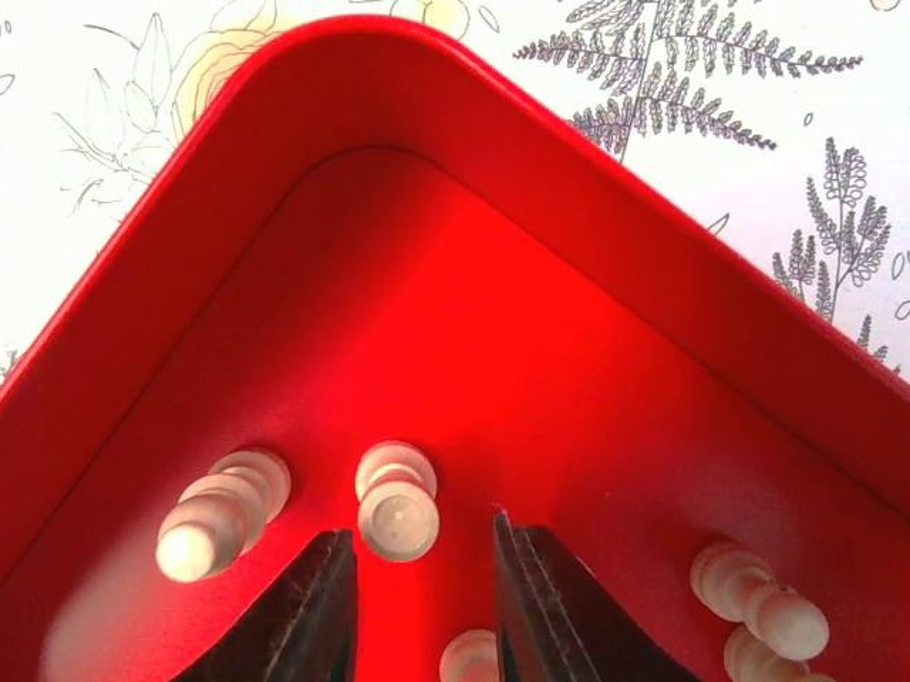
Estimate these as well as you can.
**Question:** The red tray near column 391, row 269 is to the right of the end effector, true?
**Answer:** No

**Question:** Along the line the hand is pointing, how far ahead of the fingertips does the red tray lie in inches?
**Answer:** Looks like 2.0 in.

**Question:** Which direction along the image's vertical axis must the gripper shift to point at the red tray?
**Answer:** It's up.

